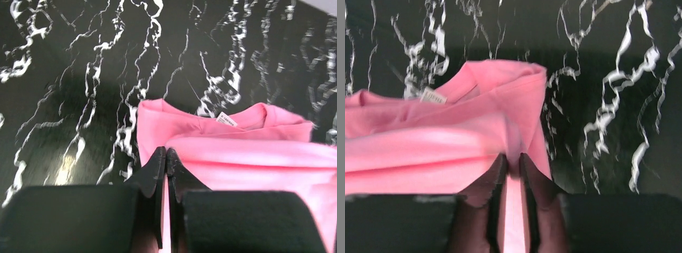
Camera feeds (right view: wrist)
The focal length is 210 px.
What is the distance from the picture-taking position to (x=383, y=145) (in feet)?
0.589

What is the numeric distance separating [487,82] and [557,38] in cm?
8.3

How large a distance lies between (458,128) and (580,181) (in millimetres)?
143

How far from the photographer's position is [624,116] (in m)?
0.211

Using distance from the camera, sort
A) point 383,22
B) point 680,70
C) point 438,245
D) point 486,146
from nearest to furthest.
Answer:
point 438,245
point 486,146
point 680,70
point 383,22

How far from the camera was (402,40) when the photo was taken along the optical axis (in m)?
0.251

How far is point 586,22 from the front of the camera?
0.207 metres

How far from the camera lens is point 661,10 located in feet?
0.633

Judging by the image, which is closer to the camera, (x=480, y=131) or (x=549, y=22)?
(x=480, y=131)

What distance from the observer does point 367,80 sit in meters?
0.269

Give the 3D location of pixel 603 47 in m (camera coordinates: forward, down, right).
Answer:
(0.207, -0.077, 0.088)

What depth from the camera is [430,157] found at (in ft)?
0.546

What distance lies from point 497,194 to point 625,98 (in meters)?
0.181

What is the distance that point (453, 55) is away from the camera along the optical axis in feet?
0.788

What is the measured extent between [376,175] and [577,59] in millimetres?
215

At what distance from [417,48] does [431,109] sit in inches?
2.96

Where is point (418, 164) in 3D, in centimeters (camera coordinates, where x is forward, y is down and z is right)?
(17.2, 3.0, -7.6)

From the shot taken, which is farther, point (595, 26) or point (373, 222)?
point (595, 26)

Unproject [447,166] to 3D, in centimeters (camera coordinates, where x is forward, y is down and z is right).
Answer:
(16.9, 3.2, -5.3)

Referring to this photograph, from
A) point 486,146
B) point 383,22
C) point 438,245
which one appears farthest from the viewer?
point 383,22

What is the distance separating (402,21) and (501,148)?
0.666 feet

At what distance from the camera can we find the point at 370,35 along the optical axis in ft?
0.853

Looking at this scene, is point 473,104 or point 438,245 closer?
point 438,245
